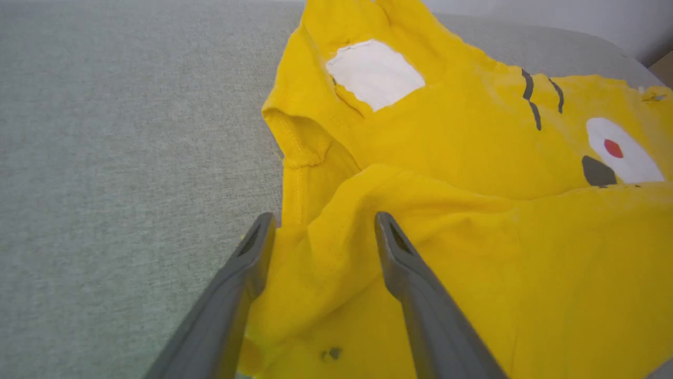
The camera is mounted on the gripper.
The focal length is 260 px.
How far does the camera sit from the spot seen at 526,13 in centimeters?
49.3
Calculate the distance from the spot seen at 526,13 to the garment seen at 473,147. Report lengths in centimeters.
53.8
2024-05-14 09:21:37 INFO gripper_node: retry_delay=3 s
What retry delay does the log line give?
3 s
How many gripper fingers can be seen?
Two gripper fingers can be seen.
camera to the garment seen at 473,147 distance pls
Report lengths in centimeters.
16.3
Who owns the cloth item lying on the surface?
The photo can't tell me who owns it.
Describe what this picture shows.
A rumpled yellow cloth item with white, black and red markings lies on a grey surface, with two dark gripper fingers reaching in from the bottom edge.
Which is nearer in depth, the surface at 420,199 or the surface at 333,60?
surface at 420,199
